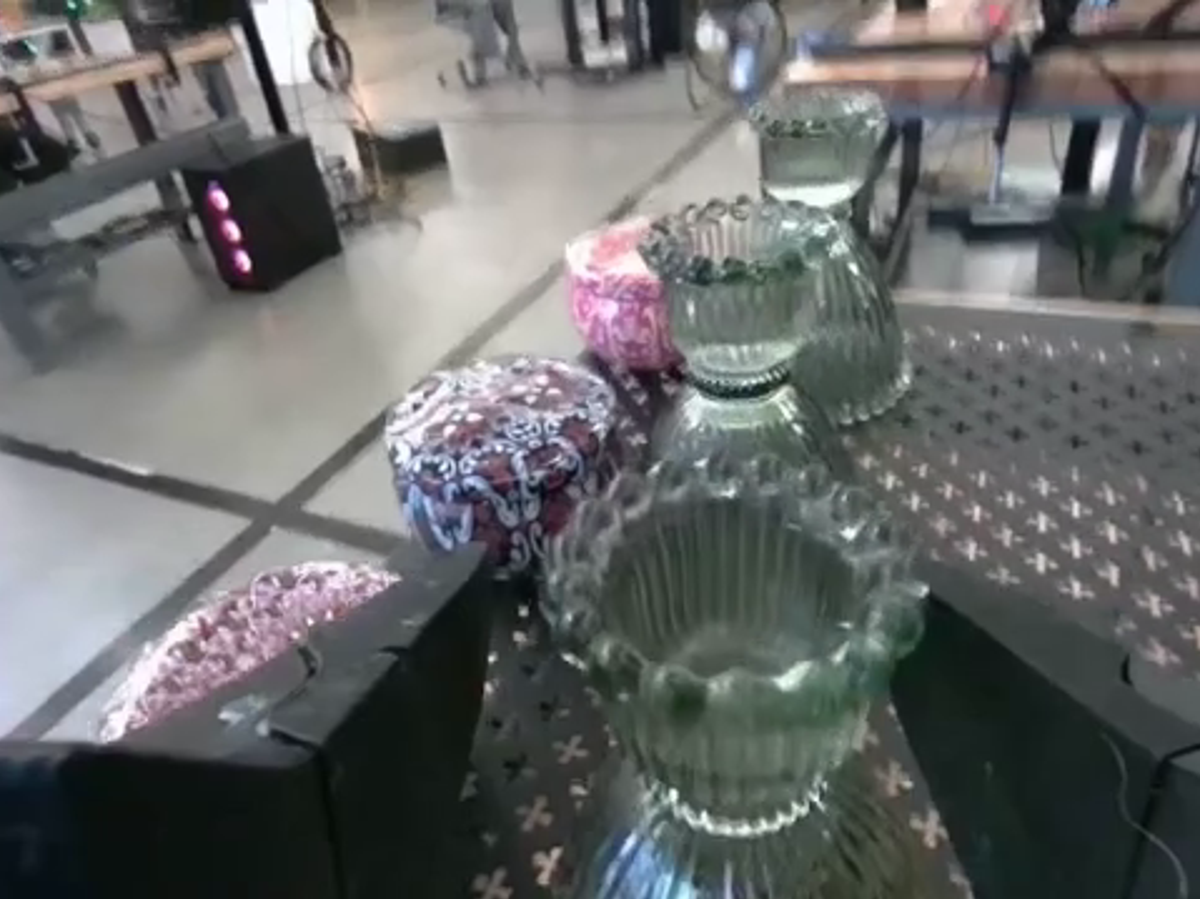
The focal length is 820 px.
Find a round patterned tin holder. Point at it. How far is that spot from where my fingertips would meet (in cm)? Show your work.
Where the fingertips would meet: at (690, 600), depth ≈ 11.0 cm
Round patterned tin holder: at (504, 429), depth ≈ 19.2 cm
Forward = object depth − fingertip depth = 19.2 − 11.0 = 8.2 cm
Right of the fingertips ≈ -3.6 cm
Down from the fingertips ≈ -2.6 cm
Distance = √(forward² + right² + down²) = √(8.2² + (-3.6)² + (-2.6)²) = 9.3 cm
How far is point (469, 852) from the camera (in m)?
0.148
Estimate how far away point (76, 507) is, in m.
2.077
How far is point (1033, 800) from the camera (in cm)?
7.3
